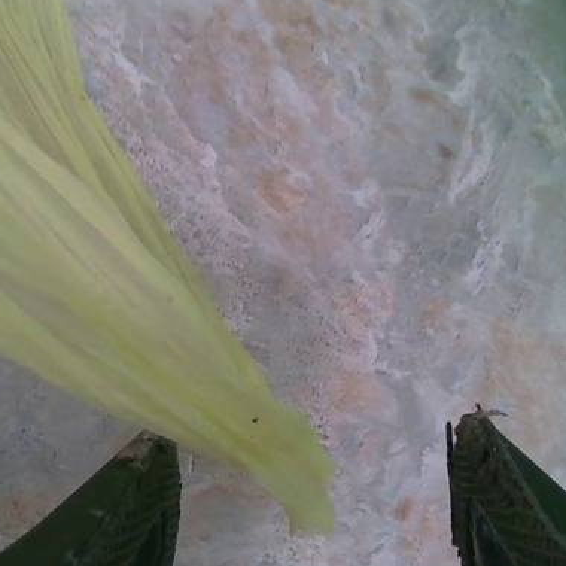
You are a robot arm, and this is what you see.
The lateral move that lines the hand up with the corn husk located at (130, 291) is 4 centimetres left.
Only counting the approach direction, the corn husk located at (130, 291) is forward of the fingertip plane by 3 centimetres.
